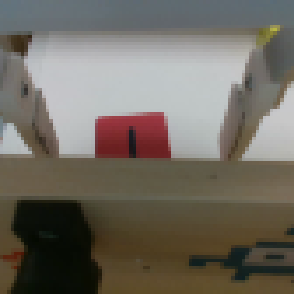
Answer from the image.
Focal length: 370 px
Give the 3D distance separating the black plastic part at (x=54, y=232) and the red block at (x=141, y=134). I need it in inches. 2.6
